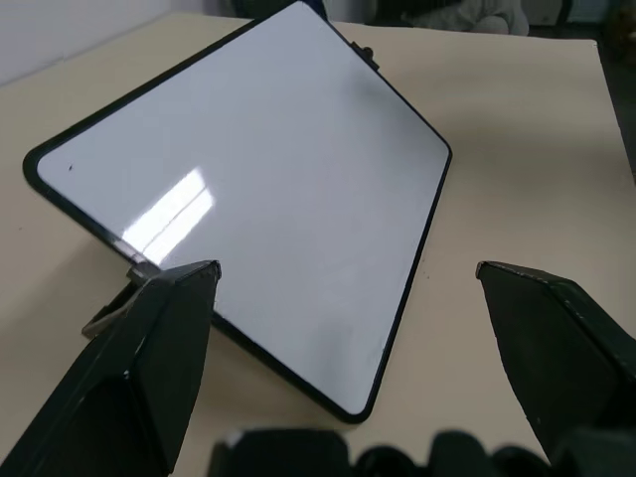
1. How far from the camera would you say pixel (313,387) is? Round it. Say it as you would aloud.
eight inches
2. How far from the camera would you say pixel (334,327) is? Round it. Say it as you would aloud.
eight inches
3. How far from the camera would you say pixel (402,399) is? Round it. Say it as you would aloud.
eight inches
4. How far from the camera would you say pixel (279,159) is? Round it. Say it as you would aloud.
nine inches
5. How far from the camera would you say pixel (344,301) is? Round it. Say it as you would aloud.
nine inches
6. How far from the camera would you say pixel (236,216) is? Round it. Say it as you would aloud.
eight inches
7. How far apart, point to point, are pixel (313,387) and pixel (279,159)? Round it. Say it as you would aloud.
five inches
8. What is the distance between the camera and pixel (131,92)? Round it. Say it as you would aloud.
eight inches
